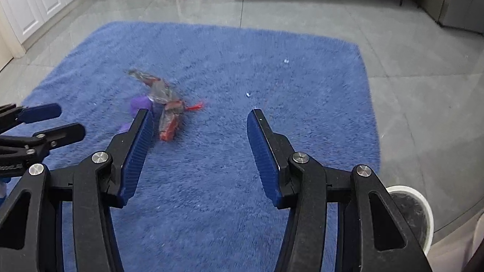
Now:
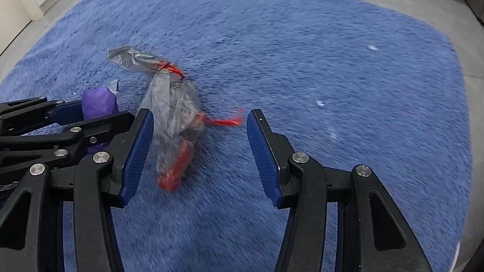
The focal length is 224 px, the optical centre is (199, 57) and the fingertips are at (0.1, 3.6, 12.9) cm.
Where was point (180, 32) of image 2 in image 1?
[161, 62]
